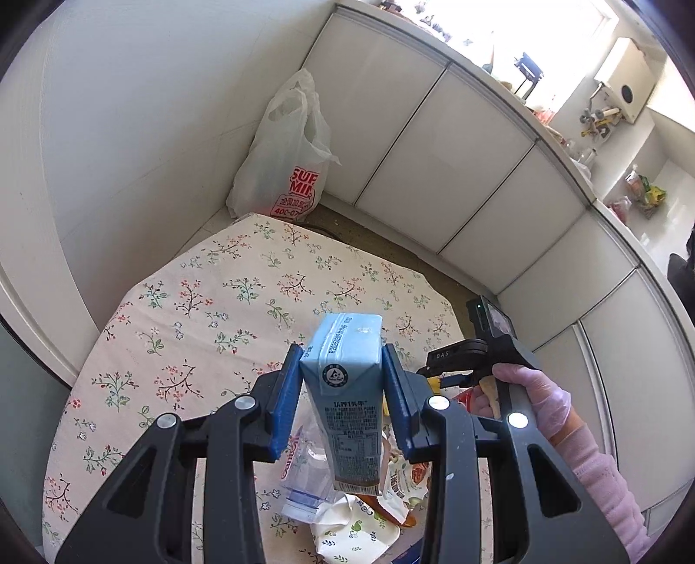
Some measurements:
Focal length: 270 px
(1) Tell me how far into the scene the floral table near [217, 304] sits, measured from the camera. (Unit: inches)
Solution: about 12.3 inches
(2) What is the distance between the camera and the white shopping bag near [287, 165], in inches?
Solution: about 26.9 inches
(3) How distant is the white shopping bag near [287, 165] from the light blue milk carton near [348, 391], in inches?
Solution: about 27.9 inches
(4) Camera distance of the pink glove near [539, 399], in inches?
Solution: about 7.9 inches
